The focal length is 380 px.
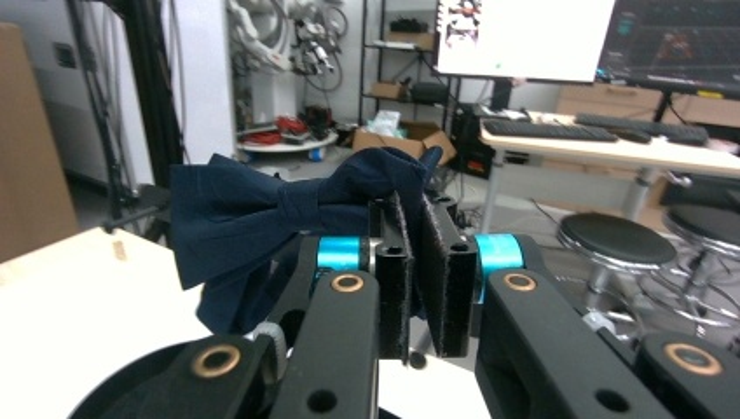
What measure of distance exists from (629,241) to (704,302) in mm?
548

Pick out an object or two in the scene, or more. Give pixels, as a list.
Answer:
- dark blue bow tie (260, 213)

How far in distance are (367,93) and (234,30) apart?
1097 millimetres

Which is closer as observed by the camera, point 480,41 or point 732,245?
point 732,245

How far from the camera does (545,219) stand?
7.338 feet

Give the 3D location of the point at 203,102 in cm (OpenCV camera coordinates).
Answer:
(-93.9, -60.2, 213.2)

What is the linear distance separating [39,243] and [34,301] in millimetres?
1521

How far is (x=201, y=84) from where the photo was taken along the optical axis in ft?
6.856

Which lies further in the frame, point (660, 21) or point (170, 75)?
point (660, 21)

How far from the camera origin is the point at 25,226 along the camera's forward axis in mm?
1517

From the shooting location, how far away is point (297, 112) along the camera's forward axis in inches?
120.79

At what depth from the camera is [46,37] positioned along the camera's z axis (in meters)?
1.694

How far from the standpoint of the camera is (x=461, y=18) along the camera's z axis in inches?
55.72

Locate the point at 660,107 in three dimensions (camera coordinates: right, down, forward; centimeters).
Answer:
(113.3, -39.5, 146.5)

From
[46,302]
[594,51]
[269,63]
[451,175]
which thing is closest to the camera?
[46,302]

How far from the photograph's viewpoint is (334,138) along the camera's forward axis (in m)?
3.023

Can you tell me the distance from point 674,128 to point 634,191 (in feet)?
0.901

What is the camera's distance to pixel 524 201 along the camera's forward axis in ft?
8.052
